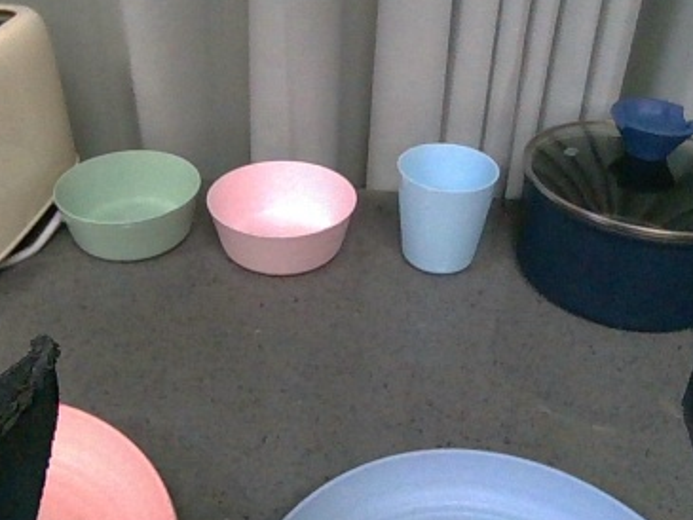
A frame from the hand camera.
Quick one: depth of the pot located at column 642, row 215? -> 49.4 cm
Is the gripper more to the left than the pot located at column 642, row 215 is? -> yes
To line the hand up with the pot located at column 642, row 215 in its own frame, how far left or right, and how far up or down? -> 21.3 cm to the right; 18.4 cm down
